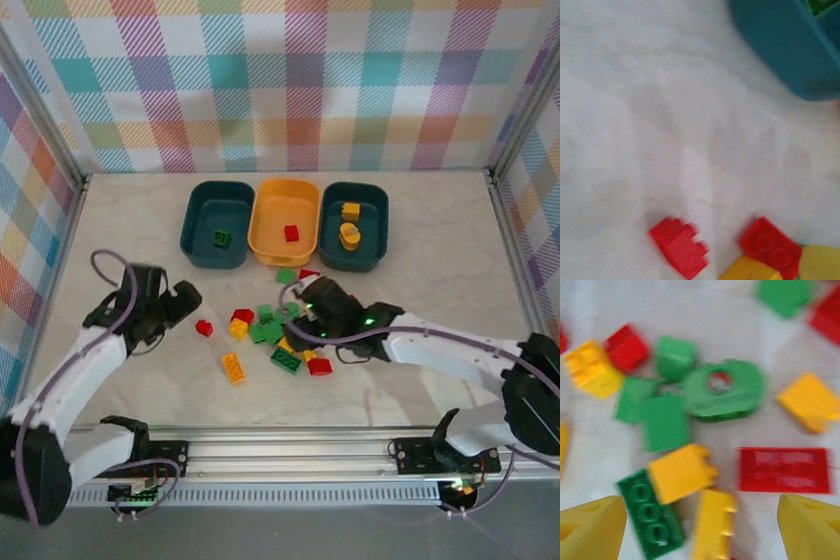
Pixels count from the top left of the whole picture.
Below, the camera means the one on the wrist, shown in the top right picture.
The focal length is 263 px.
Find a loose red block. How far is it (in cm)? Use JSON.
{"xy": [679, 248], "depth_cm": 16.1}
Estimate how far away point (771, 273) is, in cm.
18.8
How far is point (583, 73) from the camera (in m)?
0.17
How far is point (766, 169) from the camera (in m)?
0.23
